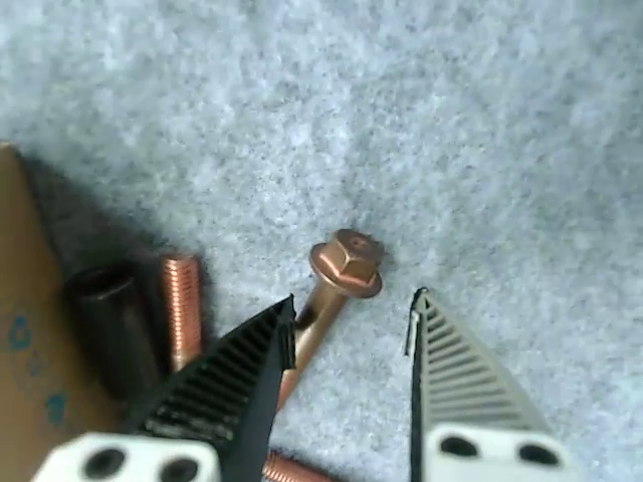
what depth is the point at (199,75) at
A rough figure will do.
0.10 m
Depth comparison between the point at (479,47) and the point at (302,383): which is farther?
The point at (302,383)
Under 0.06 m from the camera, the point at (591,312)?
No
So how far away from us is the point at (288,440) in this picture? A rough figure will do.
0.16 m
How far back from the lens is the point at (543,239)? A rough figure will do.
0.13 m
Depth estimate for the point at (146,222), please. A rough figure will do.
0.12 m
